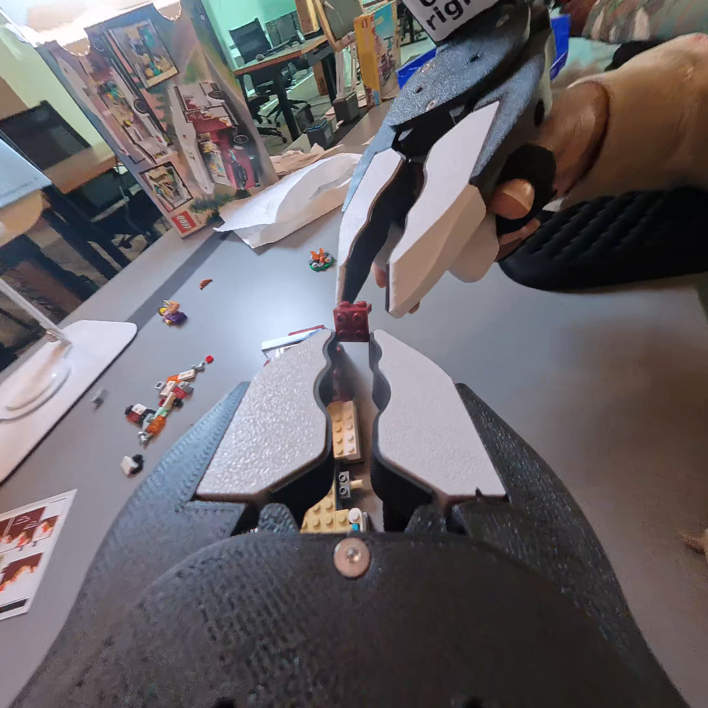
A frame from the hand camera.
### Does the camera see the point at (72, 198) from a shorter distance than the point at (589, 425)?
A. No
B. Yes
A

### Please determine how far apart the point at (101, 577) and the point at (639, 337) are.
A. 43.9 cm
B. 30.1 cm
B

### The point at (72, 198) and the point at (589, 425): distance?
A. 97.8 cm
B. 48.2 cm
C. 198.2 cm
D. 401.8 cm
C

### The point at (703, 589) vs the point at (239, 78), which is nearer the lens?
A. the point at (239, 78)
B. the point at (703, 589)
B

